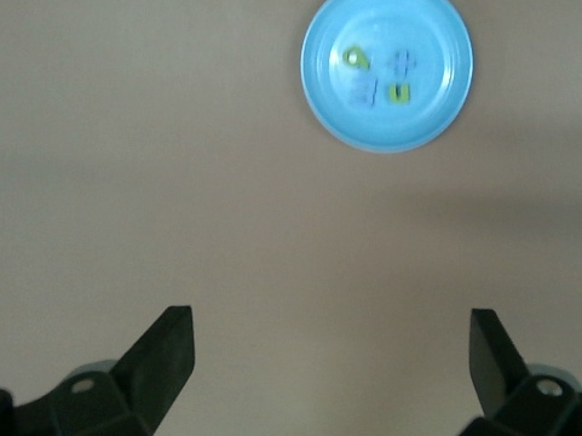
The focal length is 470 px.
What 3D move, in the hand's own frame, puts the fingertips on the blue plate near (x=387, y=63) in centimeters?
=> right: 4.2, then up: 13.9, then forward: 41.0
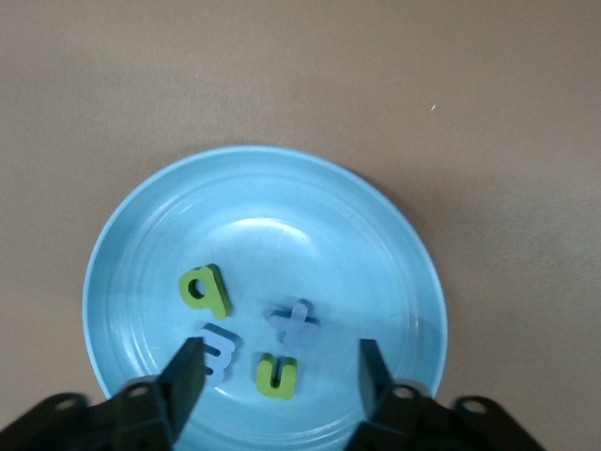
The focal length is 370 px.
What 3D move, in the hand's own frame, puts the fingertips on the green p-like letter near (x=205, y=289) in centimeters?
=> left: 4.7, then up: 2.2, then forward: 5.1
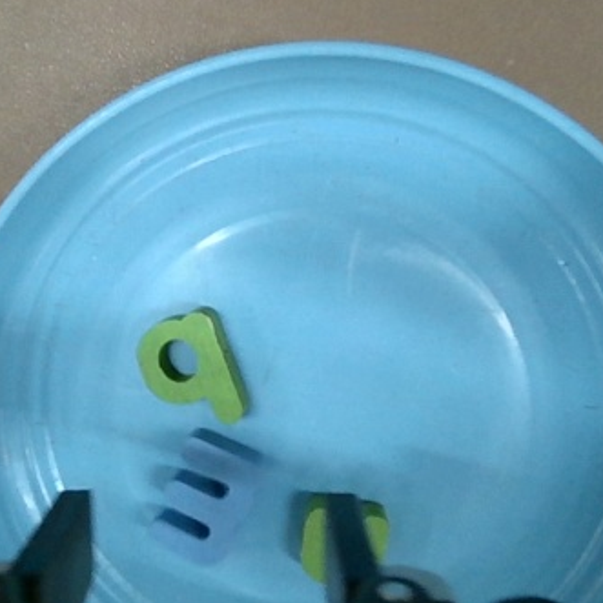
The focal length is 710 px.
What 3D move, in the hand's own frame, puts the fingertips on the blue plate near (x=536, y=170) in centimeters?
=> right: 7.9, then up: 8.9, then forward: 1.1
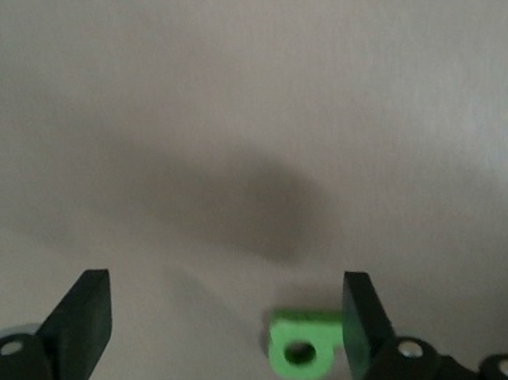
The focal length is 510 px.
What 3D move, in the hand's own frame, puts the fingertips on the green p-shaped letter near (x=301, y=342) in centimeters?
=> right: 2.7, then down: 2.4, then forward: 2.4
